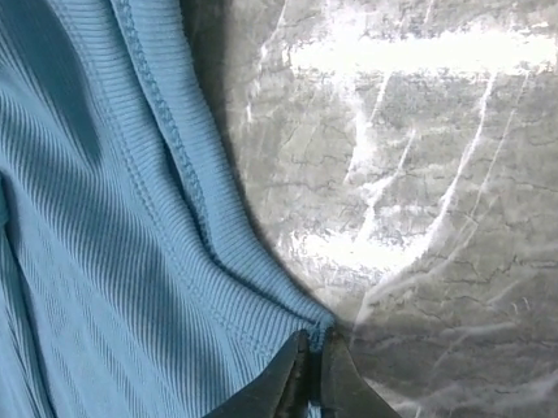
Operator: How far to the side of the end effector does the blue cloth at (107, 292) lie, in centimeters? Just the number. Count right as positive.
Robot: -7.4
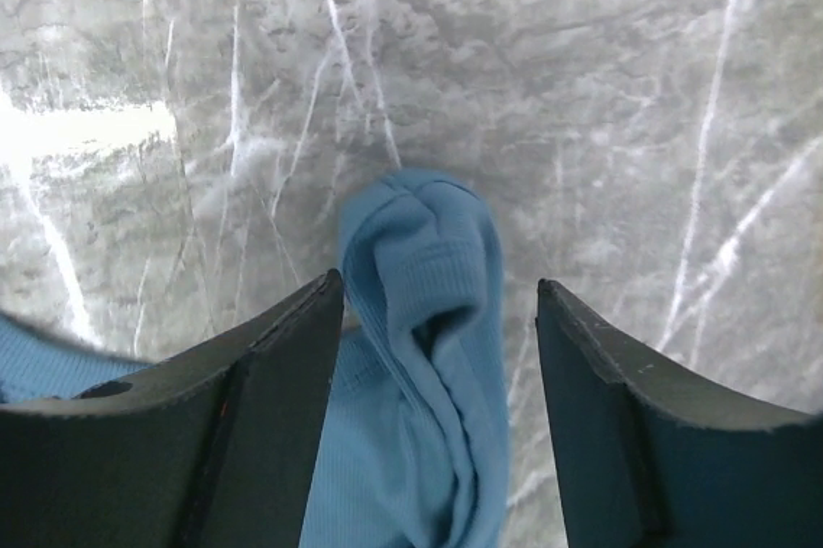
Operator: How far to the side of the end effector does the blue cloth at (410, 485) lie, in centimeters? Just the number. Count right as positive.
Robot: -1.3
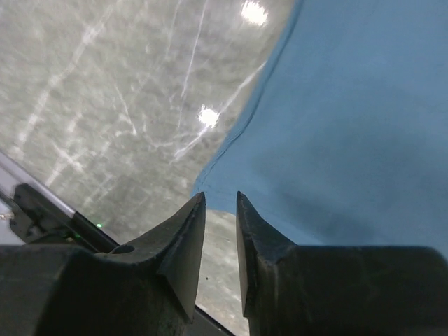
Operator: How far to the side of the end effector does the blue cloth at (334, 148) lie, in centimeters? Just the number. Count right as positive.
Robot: 7.5
